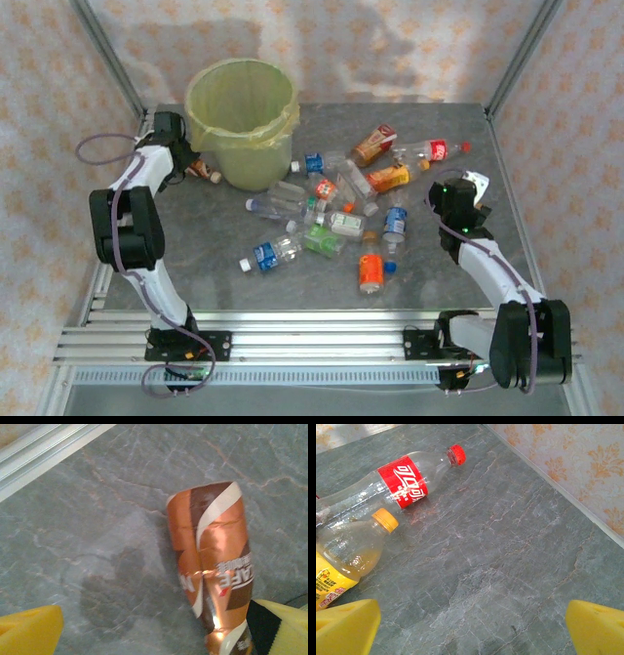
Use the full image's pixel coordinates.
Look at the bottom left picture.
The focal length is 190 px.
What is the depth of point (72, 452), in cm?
18.4
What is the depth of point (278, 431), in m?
0.214
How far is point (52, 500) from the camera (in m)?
0.175
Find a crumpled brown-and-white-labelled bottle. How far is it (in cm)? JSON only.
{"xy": [212, 559], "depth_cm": 13.0}
